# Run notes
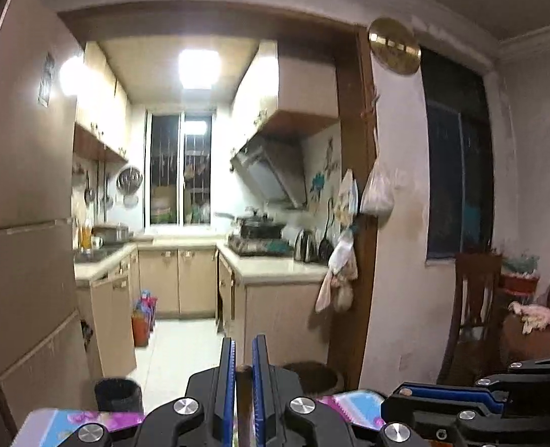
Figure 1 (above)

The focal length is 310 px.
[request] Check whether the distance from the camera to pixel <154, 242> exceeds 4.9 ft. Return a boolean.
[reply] true
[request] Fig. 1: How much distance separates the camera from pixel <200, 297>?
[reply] around 9.6 ft
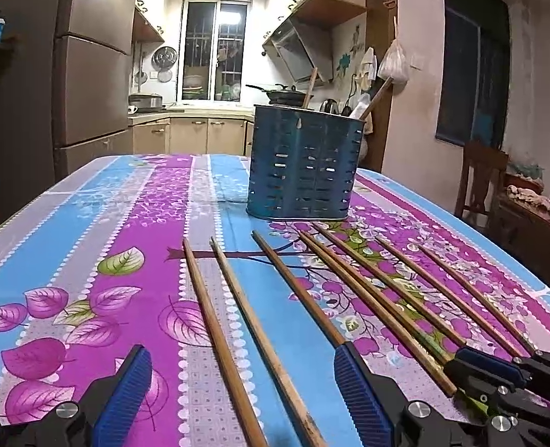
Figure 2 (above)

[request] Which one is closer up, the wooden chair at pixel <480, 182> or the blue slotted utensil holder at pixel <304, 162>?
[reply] the blue slotted utensil holder
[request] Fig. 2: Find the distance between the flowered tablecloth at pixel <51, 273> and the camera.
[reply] around 0.7 ft
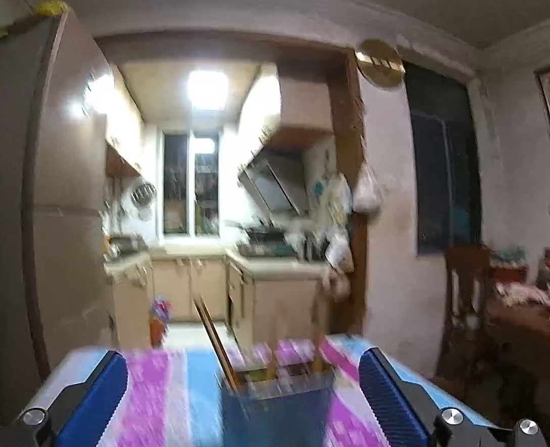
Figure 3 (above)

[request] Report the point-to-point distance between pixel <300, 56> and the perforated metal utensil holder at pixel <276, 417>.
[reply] around 6.2 ft
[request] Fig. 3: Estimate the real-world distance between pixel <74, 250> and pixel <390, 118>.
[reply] around 5.7 ft
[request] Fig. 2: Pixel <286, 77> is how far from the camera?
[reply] around 10.4 ft
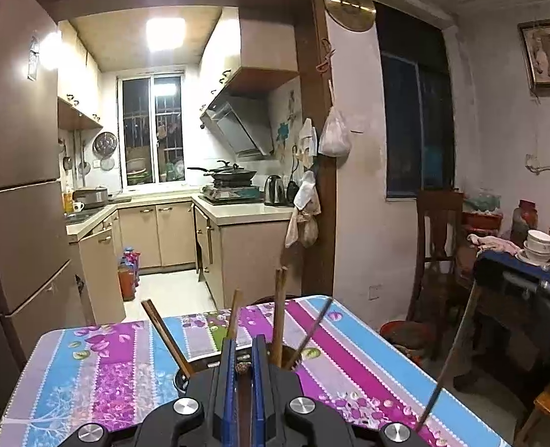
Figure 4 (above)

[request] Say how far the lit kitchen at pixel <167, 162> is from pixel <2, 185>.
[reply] around 9.8 ft
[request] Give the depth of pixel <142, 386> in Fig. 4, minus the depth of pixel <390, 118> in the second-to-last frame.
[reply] -4.1 ft
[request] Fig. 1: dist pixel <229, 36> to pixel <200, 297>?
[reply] around 7.7 ft
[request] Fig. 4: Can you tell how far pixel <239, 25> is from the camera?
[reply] around 5.1 ft
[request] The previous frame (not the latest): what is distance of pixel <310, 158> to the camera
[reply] around 7.8 ft
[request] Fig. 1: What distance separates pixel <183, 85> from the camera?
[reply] around 9.0 ft
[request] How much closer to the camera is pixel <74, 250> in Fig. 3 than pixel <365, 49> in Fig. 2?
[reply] 2.4 ft
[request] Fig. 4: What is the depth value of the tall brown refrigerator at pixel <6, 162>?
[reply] around 2.1 ft
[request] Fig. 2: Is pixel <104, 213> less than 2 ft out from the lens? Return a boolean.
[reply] true
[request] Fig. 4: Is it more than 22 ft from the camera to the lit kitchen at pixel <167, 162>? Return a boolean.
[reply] false
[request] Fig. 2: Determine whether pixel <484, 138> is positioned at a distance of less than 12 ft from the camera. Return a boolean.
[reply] true
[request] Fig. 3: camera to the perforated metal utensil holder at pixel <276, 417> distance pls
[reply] around 1.0 ft
